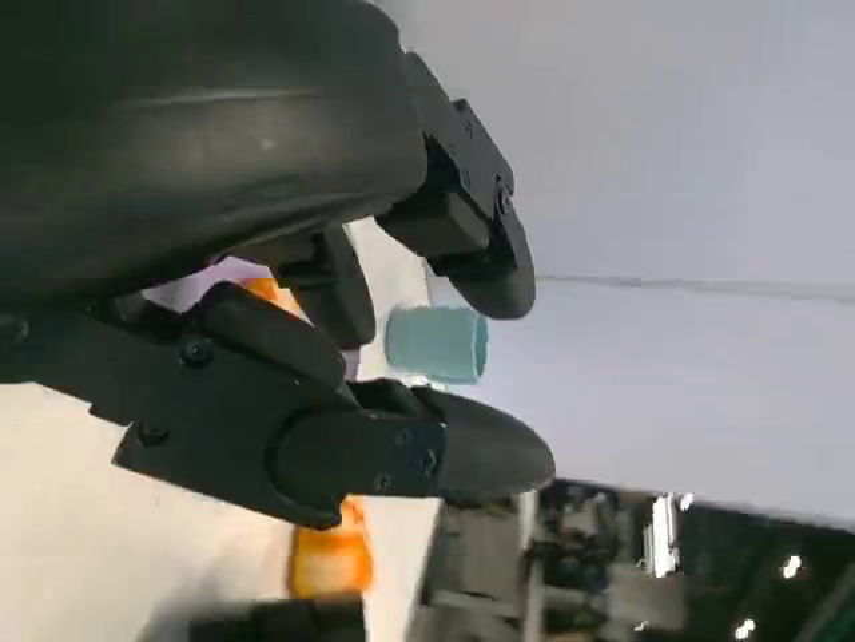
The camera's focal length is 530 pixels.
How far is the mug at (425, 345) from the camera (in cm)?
56.6
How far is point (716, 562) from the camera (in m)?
2.970
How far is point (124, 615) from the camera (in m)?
0.248
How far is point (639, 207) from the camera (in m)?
0.514
